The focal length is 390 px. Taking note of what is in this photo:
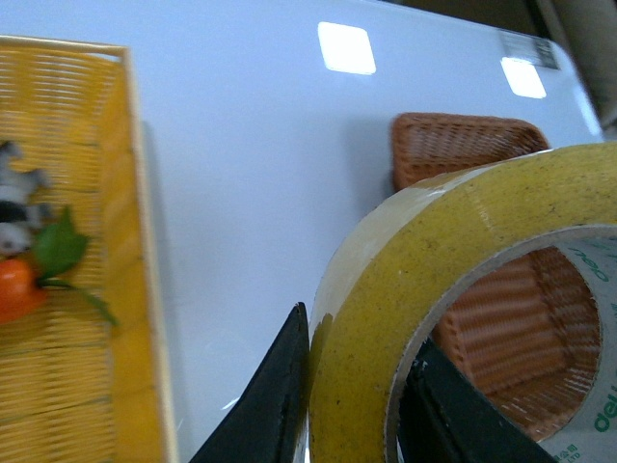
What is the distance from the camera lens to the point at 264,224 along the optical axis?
391 millimetres

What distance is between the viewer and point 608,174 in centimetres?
7.0

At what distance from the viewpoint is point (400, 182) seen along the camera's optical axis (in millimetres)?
404

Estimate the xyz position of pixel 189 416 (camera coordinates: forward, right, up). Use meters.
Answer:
(0.306, -0.095, -0.144)

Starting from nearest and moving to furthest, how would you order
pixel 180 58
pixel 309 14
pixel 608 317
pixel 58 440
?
pixel 608 317 → pixel 58 440 → pixel 180 58 → pixel 309 14

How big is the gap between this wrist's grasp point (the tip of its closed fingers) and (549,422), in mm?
88

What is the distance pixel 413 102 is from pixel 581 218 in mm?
510

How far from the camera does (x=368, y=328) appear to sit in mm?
72

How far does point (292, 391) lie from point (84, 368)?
11.23 inches

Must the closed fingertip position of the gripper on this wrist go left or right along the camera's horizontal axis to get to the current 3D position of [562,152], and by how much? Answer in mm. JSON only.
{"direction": "right", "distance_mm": 38}

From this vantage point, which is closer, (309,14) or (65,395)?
(65,395)

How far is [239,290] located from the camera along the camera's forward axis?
35.8cm

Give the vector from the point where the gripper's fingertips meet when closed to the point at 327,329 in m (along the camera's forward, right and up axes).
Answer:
(-0.027, -0.005, 0.003)

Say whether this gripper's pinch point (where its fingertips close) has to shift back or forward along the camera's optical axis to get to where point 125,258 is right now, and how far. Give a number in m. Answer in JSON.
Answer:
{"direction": "forward", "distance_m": 0.190}

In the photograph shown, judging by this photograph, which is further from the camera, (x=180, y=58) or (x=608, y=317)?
(x=180, y=58)

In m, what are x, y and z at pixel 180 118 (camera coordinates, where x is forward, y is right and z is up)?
(0.400, -0.133, 0.124)

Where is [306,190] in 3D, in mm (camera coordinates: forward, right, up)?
(424, -2, 51)

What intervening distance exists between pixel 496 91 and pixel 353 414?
677 millimetres

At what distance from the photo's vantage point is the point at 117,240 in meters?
0.304

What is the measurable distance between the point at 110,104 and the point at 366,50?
0.364m

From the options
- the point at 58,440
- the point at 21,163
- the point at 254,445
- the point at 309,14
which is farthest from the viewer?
the point at 309,14

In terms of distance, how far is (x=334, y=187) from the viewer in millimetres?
438

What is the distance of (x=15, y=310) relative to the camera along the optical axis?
26.1 cm

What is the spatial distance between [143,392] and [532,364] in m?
0.410

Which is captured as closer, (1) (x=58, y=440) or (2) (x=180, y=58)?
(1) (x=58, y=440)

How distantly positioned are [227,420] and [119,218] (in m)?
0.280

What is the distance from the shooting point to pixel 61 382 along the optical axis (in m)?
0.280
